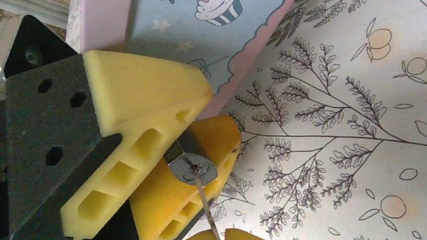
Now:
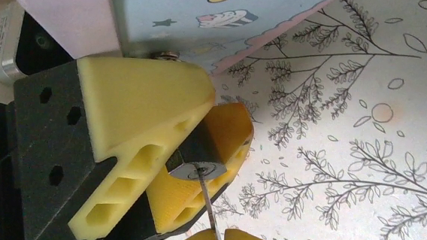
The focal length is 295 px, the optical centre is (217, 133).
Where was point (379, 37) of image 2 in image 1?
[388, 123]
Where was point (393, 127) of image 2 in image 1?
[407, 226]
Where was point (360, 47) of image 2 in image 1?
[367, 131]
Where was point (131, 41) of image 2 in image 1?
moved
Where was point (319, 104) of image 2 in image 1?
[319, 189]
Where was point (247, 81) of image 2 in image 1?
[243, 157]
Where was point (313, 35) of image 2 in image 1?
[317, 115]
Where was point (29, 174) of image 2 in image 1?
moved
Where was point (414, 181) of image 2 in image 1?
out of view
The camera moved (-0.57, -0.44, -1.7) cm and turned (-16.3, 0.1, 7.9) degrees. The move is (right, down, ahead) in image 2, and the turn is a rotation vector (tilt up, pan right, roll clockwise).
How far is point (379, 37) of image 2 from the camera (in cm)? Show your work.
In image 1: (388, 123)
Lens distortion: small
Without the rotation = (388, 123) rotated by (16.3, -0.1, -7.9) degrees = (389, 10)
Disparity in y = 10 − 37 = -27 px
Pixels from centre = 10 − 133 = -123 px
Depth = (focal length × move down − pixels from centre × move ahead) / disparity = (295 × (-0.44) − (-123) × (-1.7)) / (-27) = (-129.8 − 209.1) / (-27) = -338.9 / (-27) = 12.6 cm
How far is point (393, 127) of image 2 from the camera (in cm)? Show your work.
In image 1: (407, 226)
Lens distortion: small
Without the rotation = (407, 226) rotated by (16.3, -0.1, -7.9) degrees = (405, 114)
Disparity in y = 114 − 127 = -13 px
Pixels from centre = 114 − 133 = -19 px
Depth = (focal length × move down − pixels from centre × move ahead) / disparity = (295 × (-0.44) − (-19) × (-1.7)) / (-13) = (-129.8 − 32.3) / (-13) = -162.1 / (-13) = 12.5 cm
